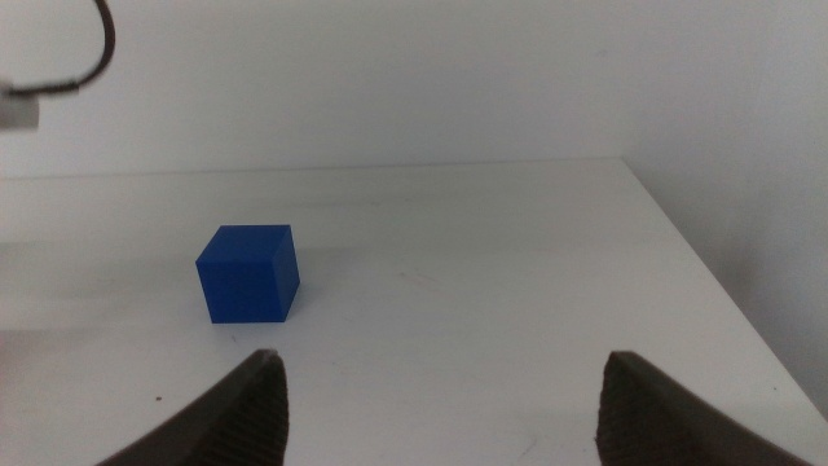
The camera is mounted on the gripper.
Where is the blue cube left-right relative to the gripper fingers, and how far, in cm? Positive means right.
-11.8

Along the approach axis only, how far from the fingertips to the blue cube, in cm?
25.6

